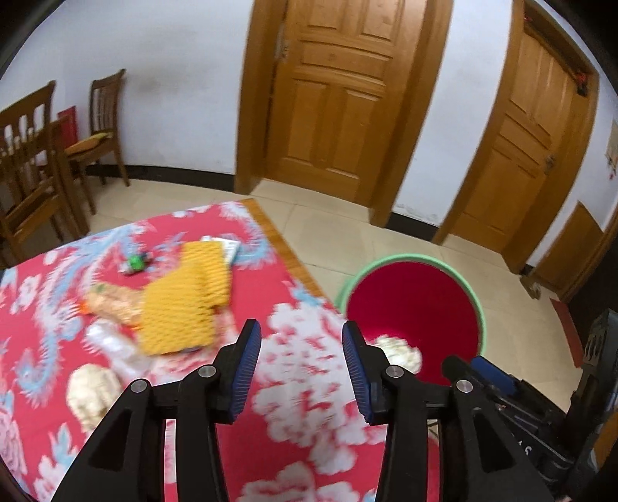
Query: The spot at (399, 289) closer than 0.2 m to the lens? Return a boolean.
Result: False
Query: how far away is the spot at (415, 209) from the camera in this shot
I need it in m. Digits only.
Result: 1.323
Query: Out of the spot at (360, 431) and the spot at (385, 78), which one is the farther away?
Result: spot at (385, 78)
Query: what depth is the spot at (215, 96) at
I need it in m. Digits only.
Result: 1.044
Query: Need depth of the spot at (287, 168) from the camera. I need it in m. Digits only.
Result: 1.550
